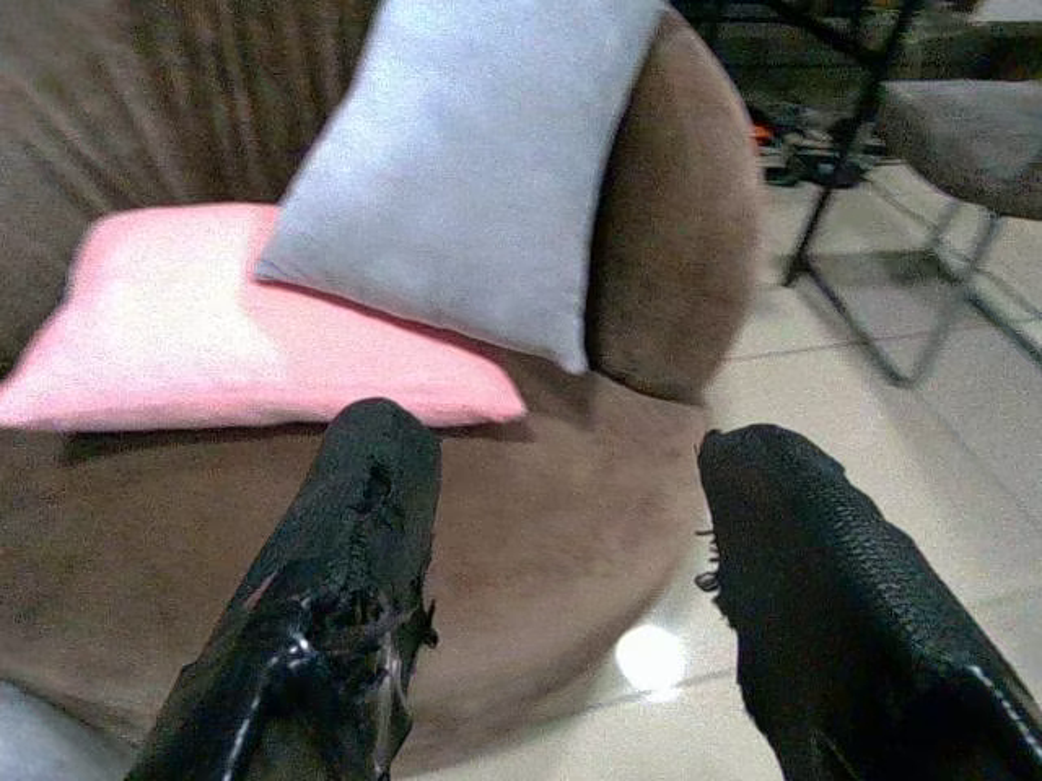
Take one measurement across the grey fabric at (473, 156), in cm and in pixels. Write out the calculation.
Real size ≈ 22.9 cm
Opposite edges: (328, 125), (599, 183)
Size in pixels = √((599 - 328)² + (183 - 125)²) = 277 px
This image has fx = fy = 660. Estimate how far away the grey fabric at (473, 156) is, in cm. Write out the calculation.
Distance = focal length · real size / size in pixels = 660 · 22.9 / 277 = 54.6 cm
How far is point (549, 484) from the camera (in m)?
0.593
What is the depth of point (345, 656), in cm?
6.1
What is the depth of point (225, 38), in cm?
68.3
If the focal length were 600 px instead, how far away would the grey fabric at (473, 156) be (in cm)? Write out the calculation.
Distance = focal length · real size / size in pixels = 600 · 22.9 / 277 = 49.6 cm
